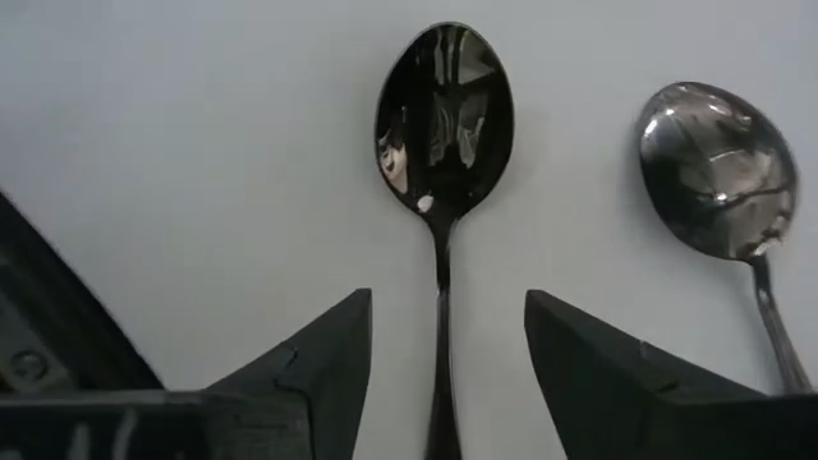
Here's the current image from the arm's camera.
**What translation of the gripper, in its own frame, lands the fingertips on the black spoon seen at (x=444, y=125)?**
Left by 0.2 cm; up by 4.5 cm; forward by 1.7 cm.

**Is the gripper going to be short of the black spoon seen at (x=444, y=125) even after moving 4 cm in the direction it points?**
No.

